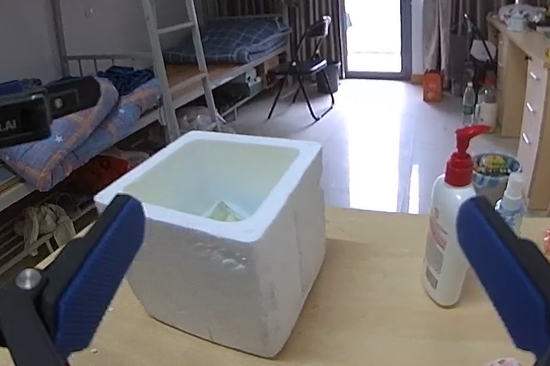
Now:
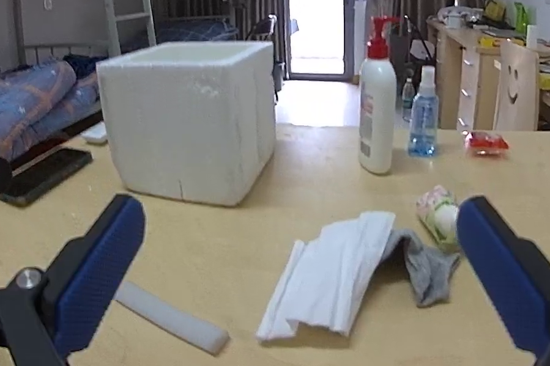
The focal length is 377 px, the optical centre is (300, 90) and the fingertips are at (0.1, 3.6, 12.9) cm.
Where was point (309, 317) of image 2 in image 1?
out of view
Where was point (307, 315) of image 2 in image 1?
out of view
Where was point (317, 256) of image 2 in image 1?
out of view
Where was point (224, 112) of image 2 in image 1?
[252, 282]
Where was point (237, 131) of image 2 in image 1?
[271, 298]
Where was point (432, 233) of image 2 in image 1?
out of view
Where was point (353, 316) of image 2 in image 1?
out of view
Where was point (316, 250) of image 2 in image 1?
out of view
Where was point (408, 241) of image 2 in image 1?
out of view
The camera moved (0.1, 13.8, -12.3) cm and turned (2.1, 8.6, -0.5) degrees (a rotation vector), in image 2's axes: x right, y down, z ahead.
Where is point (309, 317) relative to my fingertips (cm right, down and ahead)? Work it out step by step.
Same point in image 1: out of view, so can't triangulate
Depth ≈ 21.5 cm
Right of the camera ≈ 0.6 cm
Down from the camera ≈ 14.9 cm
From the fingertips = (right, down, depth) − fingertips = (0.6, 14.9, 21.5) − (0.1, 3.6, 12.9) = (0.5, 11.3, 8.6) cm
Would closing now pinch that exact spot? no
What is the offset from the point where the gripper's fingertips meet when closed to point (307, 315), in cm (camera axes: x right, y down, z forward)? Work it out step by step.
Same point in image 1: out of view, so can't triangulate
Depth ≈ 21.6 cm
Right of the camera ≈ 0.5 cm
Down from the camera ≈ 14.9 cm
From the fingertips = (right, down, depth) − fingertips = (0.5, 14.9, 21.6) − (0.1, 3.6, 12.9) = (0.4, 11.3, 8.7) cm
Would closing now pinch that exact spot? no
